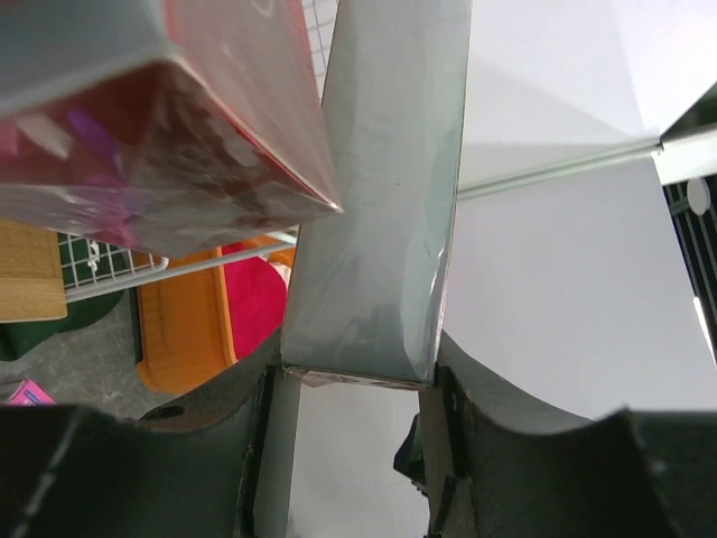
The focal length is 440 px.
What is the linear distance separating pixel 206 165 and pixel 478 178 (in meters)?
0.966

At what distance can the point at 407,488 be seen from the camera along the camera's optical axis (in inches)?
38.62

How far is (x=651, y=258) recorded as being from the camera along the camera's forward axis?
0.911 meters

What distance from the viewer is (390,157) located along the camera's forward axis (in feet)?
0.362

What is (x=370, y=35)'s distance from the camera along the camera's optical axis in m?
0.119

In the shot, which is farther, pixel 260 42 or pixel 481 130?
pixel 481 130

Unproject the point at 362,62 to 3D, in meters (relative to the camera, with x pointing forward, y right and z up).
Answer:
(0.117, -0.001, 0.056)

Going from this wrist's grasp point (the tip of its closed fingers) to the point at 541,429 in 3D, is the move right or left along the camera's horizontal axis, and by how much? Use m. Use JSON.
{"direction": "right", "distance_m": 0.018}

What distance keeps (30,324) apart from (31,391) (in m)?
0.069

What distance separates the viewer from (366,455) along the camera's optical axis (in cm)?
100.7

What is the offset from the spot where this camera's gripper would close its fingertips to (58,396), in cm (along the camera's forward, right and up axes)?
(35.7, -35.5, -12.8)

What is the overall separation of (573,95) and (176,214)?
73.1 centimetres

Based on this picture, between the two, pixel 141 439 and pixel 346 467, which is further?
pixel 346 467

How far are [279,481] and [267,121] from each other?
0.073 meters

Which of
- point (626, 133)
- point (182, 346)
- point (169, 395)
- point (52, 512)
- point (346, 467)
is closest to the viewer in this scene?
point (52, 512)

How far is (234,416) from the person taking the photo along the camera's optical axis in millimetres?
70

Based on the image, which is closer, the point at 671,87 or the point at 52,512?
the point at 52,512

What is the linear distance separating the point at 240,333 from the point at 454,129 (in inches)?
26.35

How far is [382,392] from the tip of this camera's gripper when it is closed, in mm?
906

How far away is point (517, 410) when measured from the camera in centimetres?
7.2

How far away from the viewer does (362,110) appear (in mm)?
113

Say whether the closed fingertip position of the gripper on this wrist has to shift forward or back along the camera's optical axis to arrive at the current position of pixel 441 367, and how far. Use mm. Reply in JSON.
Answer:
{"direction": "back", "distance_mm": 50}

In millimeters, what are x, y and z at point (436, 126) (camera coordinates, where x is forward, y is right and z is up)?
(113, 18, 37)

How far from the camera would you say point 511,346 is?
95.8cm

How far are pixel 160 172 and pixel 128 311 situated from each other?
0.666 metres

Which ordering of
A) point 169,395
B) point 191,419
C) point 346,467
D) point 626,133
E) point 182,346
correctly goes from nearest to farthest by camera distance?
point 191,419, point 182,346, point 169,395, point 626,133, point 346,467

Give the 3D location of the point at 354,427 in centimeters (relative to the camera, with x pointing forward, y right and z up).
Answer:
(101.9, -2.4, -36.4)
